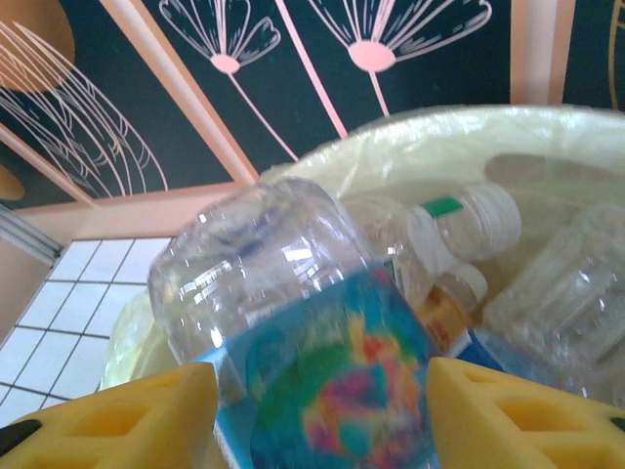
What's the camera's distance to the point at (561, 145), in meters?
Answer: 0.193 meters
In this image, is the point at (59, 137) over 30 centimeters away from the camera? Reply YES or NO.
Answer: YES
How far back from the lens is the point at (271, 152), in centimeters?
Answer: 48.7 centimeters
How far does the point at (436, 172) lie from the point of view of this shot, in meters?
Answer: 0.232 meters
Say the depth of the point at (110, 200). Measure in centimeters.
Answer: 66.9 centimeters
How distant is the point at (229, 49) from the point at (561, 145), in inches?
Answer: 12.3 inches
